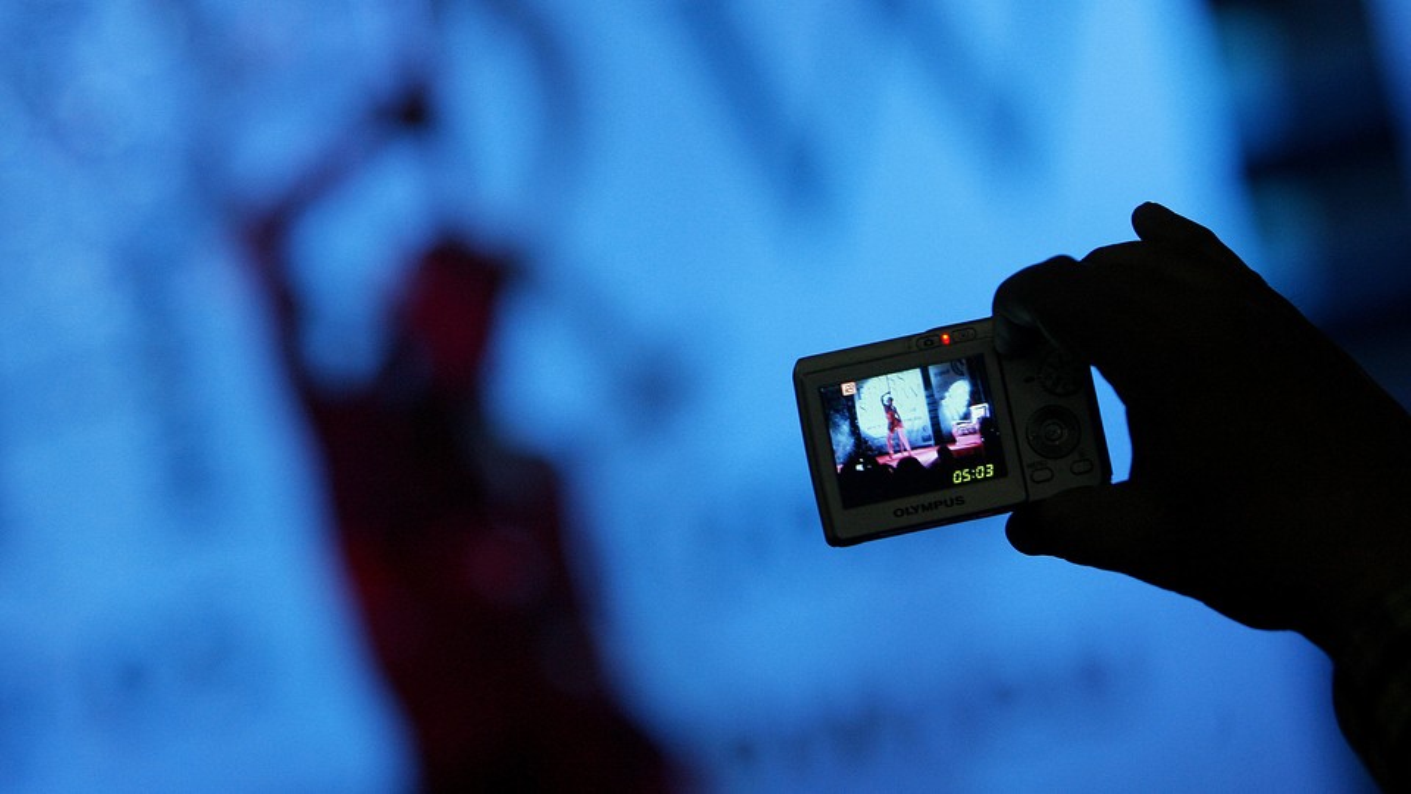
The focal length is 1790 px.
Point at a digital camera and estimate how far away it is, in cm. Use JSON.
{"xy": [944, 431], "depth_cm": 55.8}
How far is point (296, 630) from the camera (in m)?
0.747
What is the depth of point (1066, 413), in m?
0.551
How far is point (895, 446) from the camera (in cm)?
56.0
